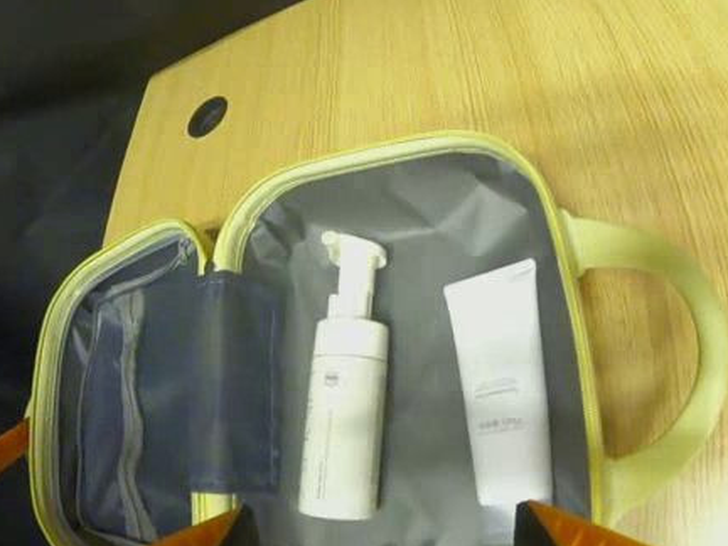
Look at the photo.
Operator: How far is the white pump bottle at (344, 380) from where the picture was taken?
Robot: The camera is 29.2 cm from the white pump bottle at (344, 380).
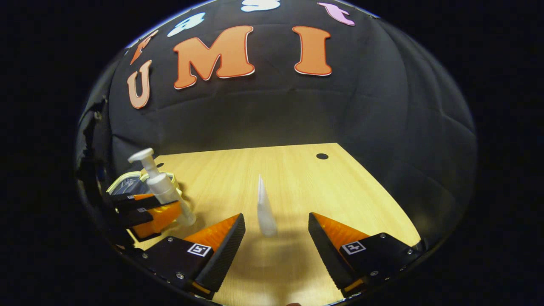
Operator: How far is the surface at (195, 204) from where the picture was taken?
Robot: The camera is 33.2 cm from the surface at (195, 204).
